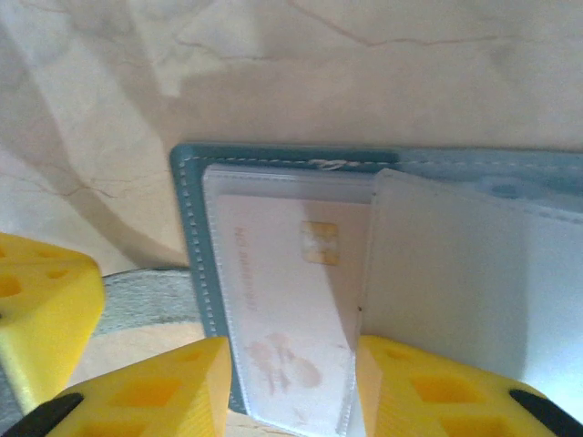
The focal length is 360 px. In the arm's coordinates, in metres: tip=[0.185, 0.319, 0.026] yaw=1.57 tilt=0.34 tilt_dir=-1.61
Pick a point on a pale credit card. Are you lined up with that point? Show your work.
Pale credit card: at (282, 273)
Spot straight below the gripper: (305, 325)
Gap right in the image ≈ -0.007 m
Gap up in the image ≈ 0.016 m
Image right, in the arm's axes = (cos(yaw), sin(yaw)) = (cos(1.57), sin(1.57)) = (0.001, 1.000)
Image up, in the arm's axes = (-sin(yaw), cos(yaw)) = (-1.000, 0.001)
Move = gap right × image right + gap up × image up = -0.007 × (0.001, 1.000) + 0.016 × (-1.000, 0.001) = (-0.016, -0.007) m
Target = tip + move = (0.185, 0.319) + (-0.016, -0.007) = (0.169, 0.312) m
Distance to move = √((-0.016)² + (-0.007)²) = 0.017 m
Lined up (within 0.02 m)? 0.017 < 0.02, so yes
